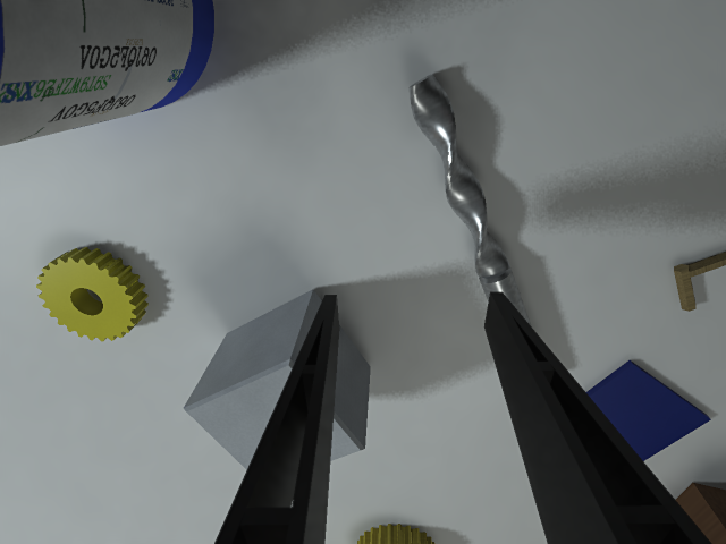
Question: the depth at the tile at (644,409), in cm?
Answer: 17.5 centimeters.

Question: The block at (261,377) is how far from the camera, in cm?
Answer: 12.5 centimeters.

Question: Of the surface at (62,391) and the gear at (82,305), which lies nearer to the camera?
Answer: The gear at (82,305).

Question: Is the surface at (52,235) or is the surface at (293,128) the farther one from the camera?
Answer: The surface at (52,235).

